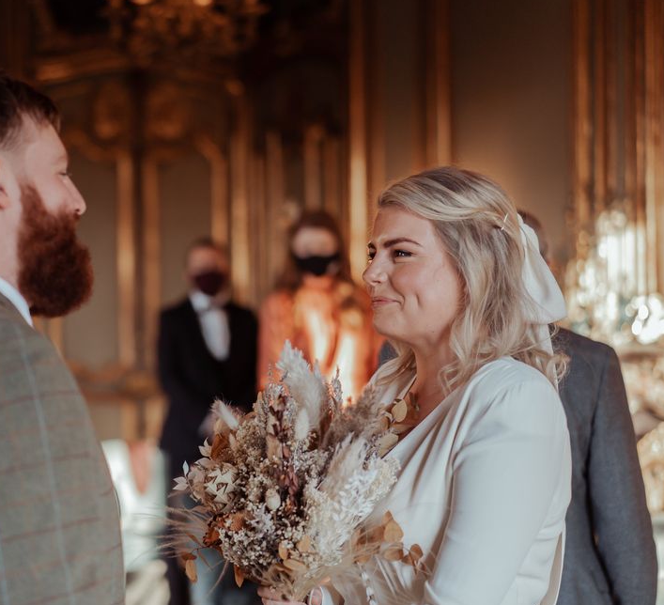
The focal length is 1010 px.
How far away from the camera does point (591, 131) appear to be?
6042 millimetres

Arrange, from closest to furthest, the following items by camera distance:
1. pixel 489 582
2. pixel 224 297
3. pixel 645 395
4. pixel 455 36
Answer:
pixel 489 582, pixel 645 395, pixel 224 297, pixel 455 36

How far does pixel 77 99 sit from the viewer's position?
819 centimetres

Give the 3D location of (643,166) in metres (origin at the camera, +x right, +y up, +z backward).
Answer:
(1.70, 0.74, -5.52)

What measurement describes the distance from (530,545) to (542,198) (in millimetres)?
5154

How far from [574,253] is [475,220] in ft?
14.4

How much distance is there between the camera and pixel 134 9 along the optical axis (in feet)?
25.9

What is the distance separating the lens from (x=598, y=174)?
5888 millimetres

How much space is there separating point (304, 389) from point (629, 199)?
14.6 ft

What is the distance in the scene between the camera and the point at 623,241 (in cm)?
558

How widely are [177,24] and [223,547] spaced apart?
6.48m

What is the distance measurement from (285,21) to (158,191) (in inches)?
68.4

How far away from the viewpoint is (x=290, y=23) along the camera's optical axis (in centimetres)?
790

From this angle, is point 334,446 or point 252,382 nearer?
point 334,446

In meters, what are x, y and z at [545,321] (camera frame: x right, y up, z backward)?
(0.37, -0.03, -1.76)

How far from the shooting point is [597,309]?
207 inches

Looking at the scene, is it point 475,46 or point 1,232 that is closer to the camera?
point 1,232

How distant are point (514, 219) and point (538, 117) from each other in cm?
503

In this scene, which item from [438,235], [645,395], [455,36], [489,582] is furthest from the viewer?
[455,36]

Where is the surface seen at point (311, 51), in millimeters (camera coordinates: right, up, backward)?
(-160, 1949, -7863)

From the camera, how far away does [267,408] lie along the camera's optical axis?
1.54 meters

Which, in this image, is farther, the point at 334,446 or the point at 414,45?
the point at 414,45

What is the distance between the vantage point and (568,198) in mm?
6158
